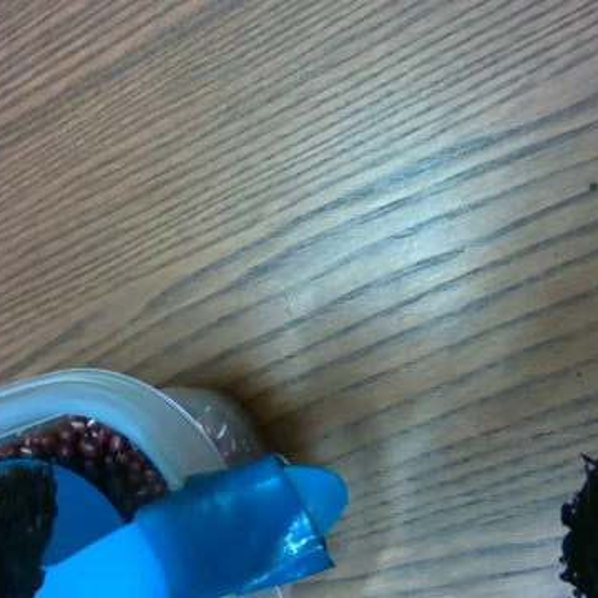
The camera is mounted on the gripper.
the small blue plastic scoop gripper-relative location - left 1.9 cm / down 2.2 cm / forward 1.0 cm
